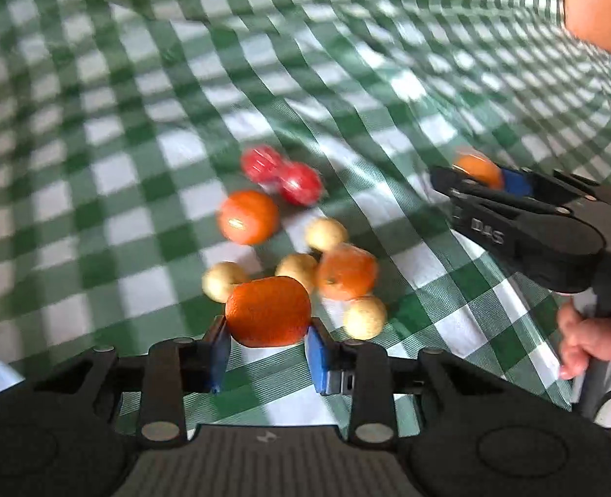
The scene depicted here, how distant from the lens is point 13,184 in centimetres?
24.3

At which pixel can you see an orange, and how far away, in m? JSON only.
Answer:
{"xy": [268, 312], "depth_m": 0.131}

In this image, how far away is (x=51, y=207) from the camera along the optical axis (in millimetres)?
237

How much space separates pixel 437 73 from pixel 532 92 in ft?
0.556

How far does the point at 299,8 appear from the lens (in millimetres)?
393

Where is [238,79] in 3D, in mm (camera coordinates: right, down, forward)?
(-65, -171, 336)

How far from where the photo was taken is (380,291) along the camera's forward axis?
235 millimetres

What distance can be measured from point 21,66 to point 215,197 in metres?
0.309

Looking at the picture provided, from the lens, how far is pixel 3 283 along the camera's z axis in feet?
0.650

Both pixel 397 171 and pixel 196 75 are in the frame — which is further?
pixel 196 75

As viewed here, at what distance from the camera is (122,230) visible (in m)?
0.236

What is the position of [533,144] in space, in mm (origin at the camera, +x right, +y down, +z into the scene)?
(247, -107, 324)

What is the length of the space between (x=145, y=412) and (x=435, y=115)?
1.169 ft

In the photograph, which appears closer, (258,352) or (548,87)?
(258,352)

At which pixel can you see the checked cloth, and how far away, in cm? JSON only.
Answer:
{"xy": [85, 107], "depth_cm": 29.3}

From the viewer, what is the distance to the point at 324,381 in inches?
4.11

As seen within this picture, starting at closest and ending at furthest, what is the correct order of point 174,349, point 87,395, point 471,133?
point 87,395
point 174,349
point 471,133

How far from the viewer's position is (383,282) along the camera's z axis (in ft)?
0.782

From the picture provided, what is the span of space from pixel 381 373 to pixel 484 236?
120 mm
